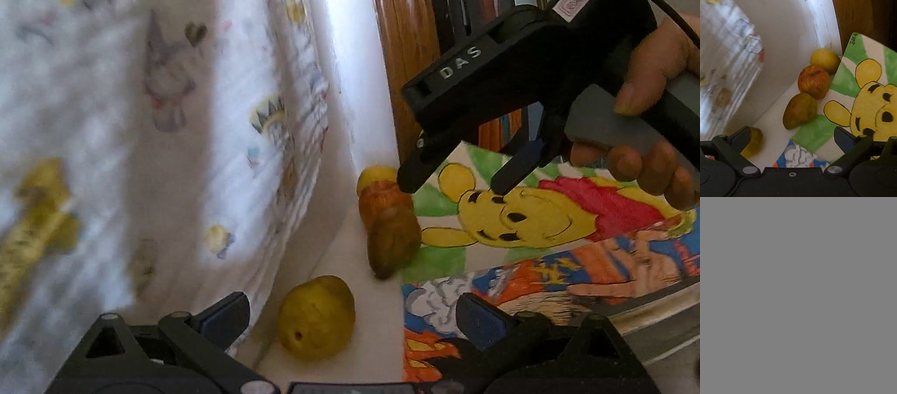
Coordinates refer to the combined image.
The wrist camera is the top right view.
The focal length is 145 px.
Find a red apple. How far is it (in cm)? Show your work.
Location: (813, 81)
Opposite edges: (799, 74), (829, 87)
Apparent span = √((829 - 799)² + (87 - 74)²) = 33 px
True span ≈ 6.3 cm
Depth = focal length × true span / apparent span = 145 × 6.3 / 33 = 27.7 cm
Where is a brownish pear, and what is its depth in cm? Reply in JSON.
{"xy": [800, 111], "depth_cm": 24.3}
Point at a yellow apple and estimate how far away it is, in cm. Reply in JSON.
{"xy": [825, 60], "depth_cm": 29.0}
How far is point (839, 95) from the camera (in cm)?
27.9
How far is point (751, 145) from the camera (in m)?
0.235
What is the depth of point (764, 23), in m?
0.234
